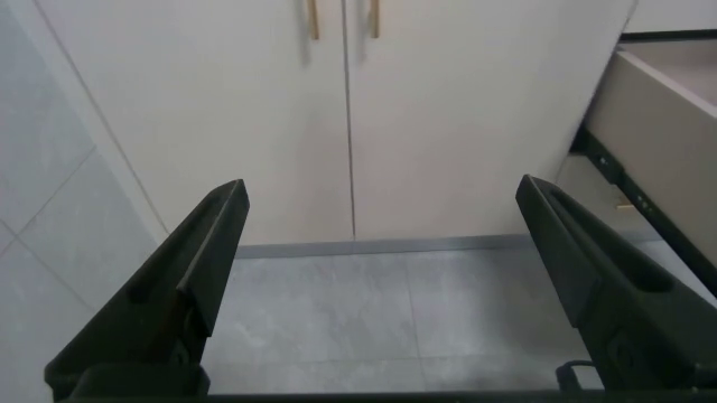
<question>Looking at this photo, what's the depth of the surface at x=270, y=211? Roughly is fine.</question>
<answer>29 inches</answer>
<question>Is the surface at x=320, y=319 less than 72 inches away from where the picture was taken? Yes or no?</question>
<answer>yes</answer>
<question>I'm checking: the surface at x=277, y=297 further than 48 inches from the camera? Yes or no?</question>
<answer>no</answer>
<question>Looking at this photo, what's the depth of the surface at x=690, y=95? Roughly is fine.</question>
<answer>18 inches</answer>
